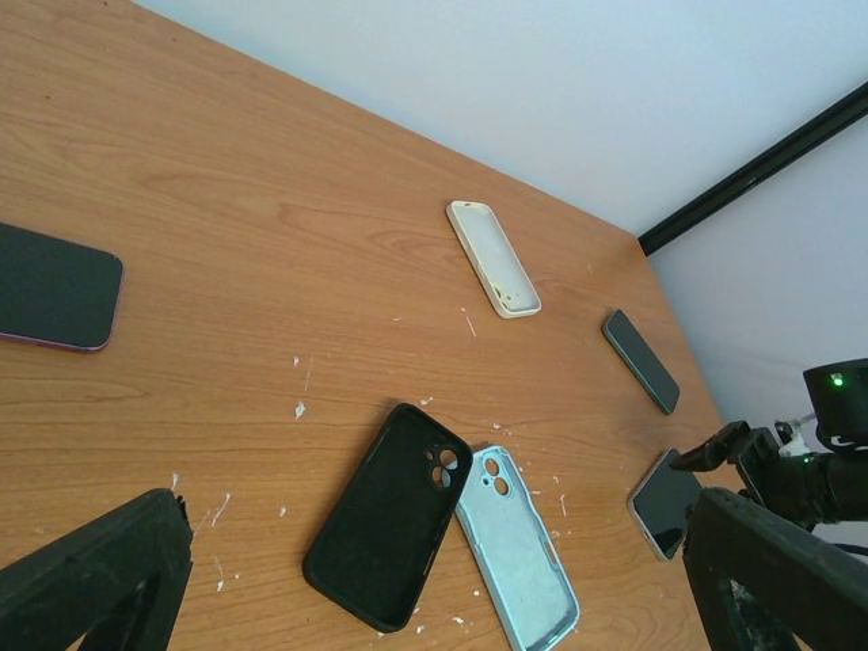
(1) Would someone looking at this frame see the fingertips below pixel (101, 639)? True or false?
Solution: false
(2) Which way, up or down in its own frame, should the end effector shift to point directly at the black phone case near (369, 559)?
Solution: down
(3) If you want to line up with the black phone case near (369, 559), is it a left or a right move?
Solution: left
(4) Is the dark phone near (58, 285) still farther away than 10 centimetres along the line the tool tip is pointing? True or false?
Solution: true
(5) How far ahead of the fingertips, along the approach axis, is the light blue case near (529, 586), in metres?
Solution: ~0.220 metres
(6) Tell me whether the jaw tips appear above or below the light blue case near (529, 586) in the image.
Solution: above
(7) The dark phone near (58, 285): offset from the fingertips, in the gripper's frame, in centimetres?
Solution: 22.0 centimetres to the left, 3.5 centimetres down, 21.4 centimetres forward
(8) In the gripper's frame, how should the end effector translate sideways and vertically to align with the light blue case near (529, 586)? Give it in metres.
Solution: 0.074 metres to the right, 0.286 metres down
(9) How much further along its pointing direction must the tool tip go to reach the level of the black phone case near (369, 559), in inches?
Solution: ~6.8 inches
